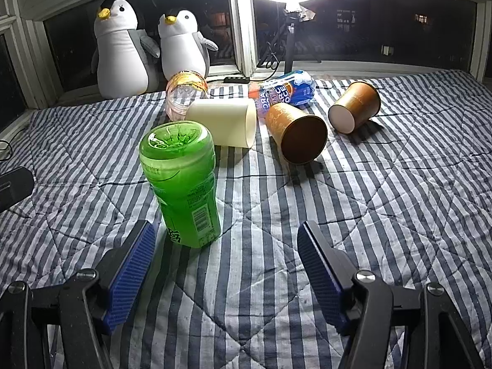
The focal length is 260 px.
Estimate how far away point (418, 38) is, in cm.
60.3
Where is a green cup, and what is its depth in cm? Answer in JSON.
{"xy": [184, 185], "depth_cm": 21.2}
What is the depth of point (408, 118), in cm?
41.4
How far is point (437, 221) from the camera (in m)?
0.228
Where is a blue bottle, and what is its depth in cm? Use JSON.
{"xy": [287, 91], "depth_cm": 44.9}
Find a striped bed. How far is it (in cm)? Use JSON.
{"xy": [412, 202], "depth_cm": 26.0}
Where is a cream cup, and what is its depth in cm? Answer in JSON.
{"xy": [224, 122], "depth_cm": 36.9}
